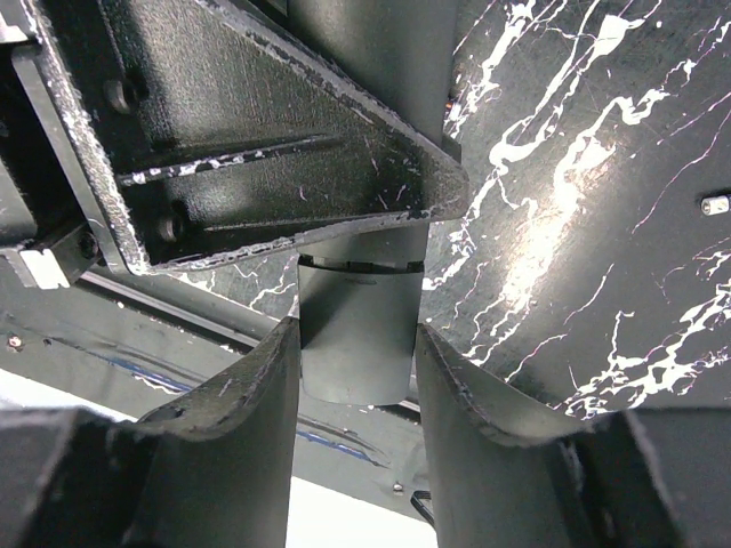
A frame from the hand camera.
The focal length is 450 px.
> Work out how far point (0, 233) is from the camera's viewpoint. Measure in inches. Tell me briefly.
Point (0, 233) lies at roughly 3.6 inches from the camera.
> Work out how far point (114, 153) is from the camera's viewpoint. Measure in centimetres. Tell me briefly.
In this image, the depth of point (114, 153) is roughly 9.0 centimetres.
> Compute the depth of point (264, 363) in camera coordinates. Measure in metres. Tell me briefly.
From the lens, point (264, 363) is about 0.108 metres away.
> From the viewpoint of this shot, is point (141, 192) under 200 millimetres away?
yes
